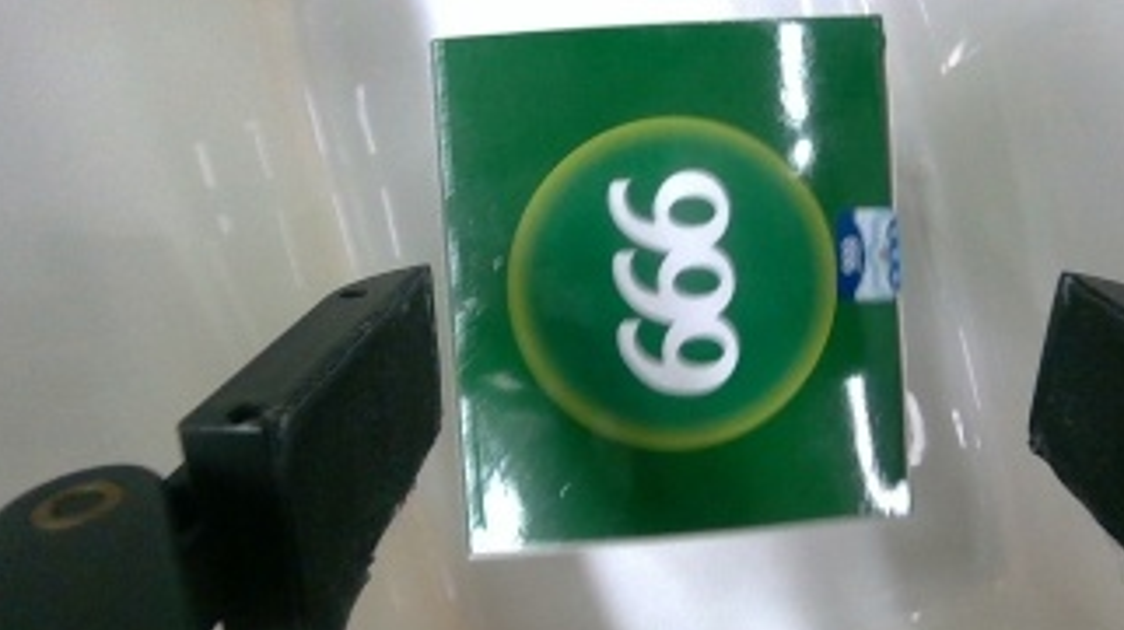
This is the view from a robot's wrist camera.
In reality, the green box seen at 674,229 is 7.5 cm wide.
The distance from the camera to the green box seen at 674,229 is 12.6 cm.
